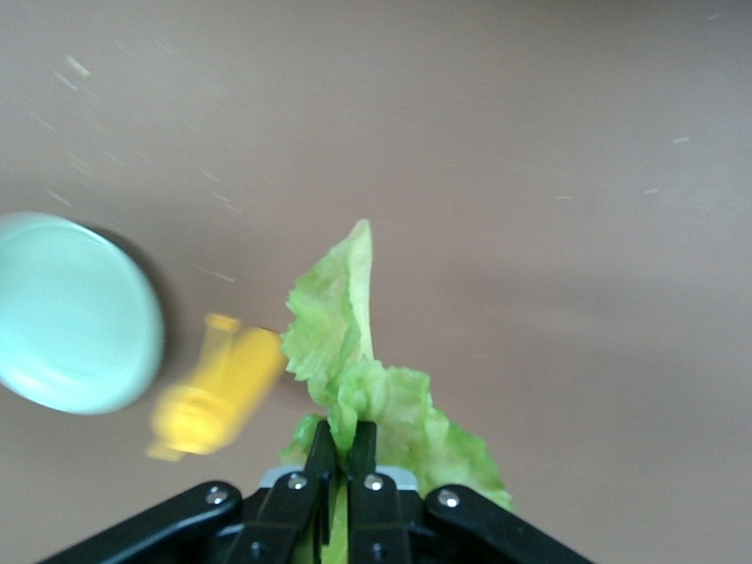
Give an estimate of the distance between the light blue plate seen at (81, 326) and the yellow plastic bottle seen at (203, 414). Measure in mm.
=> 231 mm
